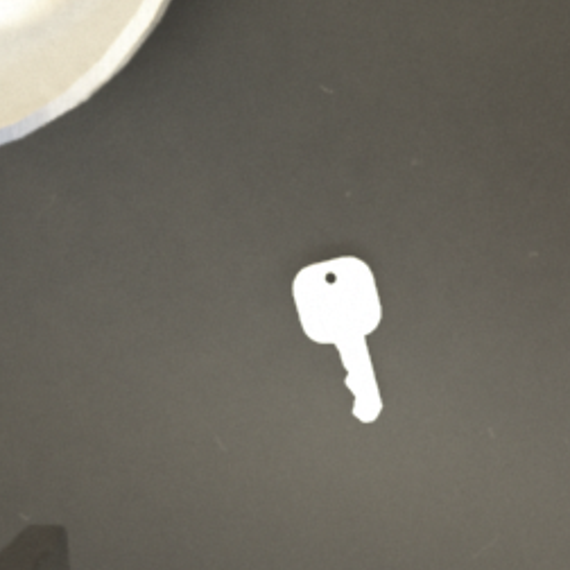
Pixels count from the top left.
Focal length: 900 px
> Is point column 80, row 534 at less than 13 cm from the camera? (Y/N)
N.
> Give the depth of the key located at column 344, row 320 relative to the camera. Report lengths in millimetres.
About 238 mm.
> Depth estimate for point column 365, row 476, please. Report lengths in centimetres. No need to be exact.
About 25 cm.
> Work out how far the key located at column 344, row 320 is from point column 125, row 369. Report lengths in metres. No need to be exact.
About 0.06 m.
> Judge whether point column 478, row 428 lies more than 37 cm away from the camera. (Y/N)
N.
